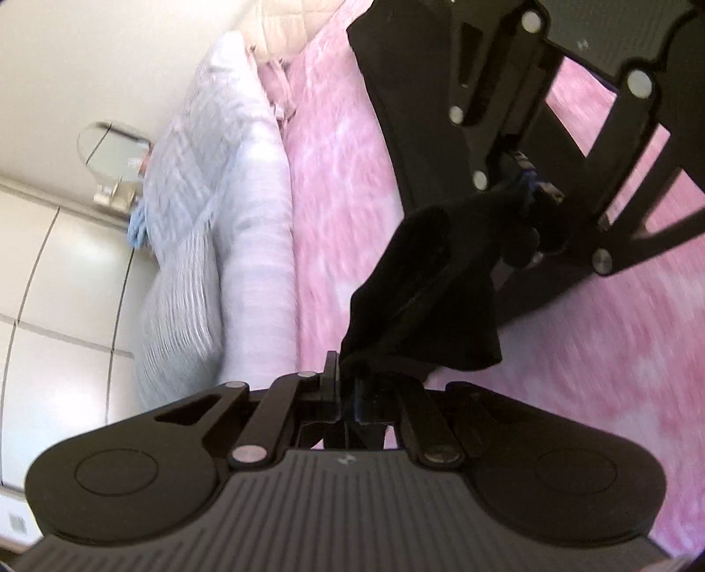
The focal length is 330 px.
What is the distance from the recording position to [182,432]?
0.067 meters

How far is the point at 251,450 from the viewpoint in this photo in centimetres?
6.6

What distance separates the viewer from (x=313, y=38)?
924 millimetres

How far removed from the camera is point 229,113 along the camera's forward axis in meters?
0.730

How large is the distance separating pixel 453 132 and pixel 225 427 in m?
0.399

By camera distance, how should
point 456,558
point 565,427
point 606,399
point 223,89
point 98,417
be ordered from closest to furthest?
point 456,558 < point 565,427 < point 606,399 < point 223,89 < point 98,417

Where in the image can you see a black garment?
(422, 299)

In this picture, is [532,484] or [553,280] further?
[553,280]

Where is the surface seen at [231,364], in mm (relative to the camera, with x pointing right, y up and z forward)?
(-165, -99, 431)

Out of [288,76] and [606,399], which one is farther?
[288,76]

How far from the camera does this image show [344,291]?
457 millimetres

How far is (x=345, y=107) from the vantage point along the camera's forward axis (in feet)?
1.957

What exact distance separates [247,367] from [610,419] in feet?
1.359

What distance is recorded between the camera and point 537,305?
251mm

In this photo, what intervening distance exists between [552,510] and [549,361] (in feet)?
0.744

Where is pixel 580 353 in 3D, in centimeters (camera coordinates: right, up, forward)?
(17.9, -4.7, 20.9)

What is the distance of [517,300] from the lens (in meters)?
0.264
